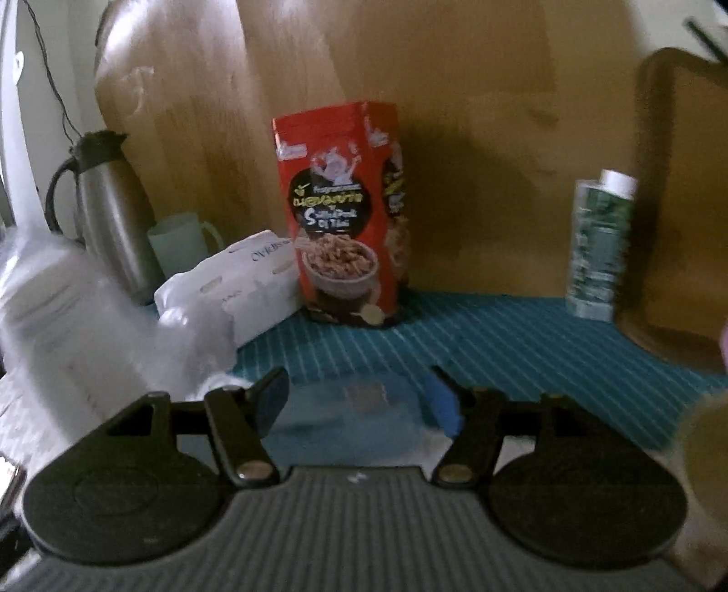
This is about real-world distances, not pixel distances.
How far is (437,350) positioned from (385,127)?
185 millimetres

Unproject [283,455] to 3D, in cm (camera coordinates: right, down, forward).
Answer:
(-4.4, 9.9, 18.2)

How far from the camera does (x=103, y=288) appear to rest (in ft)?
0.440

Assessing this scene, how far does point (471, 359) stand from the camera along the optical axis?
23.6 centimetres

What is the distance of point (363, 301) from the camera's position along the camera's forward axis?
0.289 metres

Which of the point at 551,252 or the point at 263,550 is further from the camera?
the point at 551,252

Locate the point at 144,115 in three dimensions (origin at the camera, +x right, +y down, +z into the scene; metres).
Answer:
(-0.343, -0.288, 0.406)

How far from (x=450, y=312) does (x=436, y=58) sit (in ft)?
0.797

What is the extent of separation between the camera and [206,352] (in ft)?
0.667

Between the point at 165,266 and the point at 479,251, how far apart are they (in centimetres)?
41.2

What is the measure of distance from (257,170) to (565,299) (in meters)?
0.389

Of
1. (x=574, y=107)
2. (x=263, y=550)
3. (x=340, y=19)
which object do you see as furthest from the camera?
(x=340, y=19)

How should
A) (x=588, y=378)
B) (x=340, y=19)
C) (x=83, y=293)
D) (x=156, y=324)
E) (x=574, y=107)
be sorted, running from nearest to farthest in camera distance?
(x=83, y=293), (x=156, y=324), (x=588, y=378), (x=574, y=107), (x=340, y=19)

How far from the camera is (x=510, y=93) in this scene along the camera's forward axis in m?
0.242

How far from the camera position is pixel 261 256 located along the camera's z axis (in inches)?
12.22

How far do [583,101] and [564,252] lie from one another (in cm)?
15.5

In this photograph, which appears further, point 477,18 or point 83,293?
point 477,18

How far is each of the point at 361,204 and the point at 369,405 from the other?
0.147 m

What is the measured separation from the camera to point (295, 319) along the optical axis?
32.0cm

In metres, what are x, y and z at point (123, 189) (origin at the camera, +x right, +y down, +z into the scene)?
(-0.326, -0.144, 0.370)

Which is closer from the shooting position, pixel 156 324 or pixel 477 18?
pixel 156 324

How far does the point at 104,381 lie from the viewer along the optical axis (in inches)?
5.25

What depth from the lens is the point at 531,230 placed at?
301mm
